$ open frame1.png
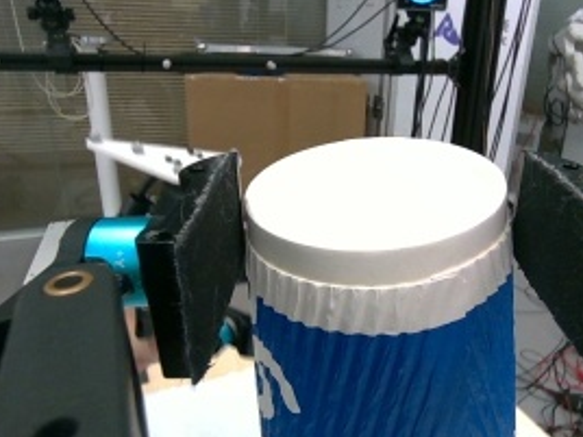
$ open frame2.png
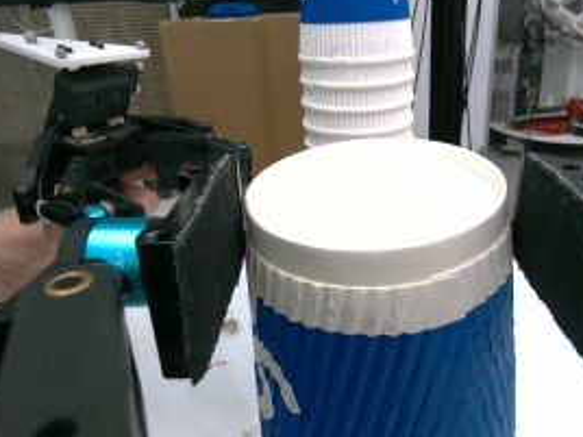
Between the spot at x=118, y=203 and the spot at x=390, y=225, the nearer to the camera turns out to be the spot at x=390, y=225.
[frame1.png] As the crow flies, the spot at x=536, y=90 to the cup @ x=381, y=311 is 11.0 feet.
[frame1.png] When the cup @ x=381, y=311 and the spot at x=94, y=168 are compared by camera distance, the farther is the spot at x=94, y=168.
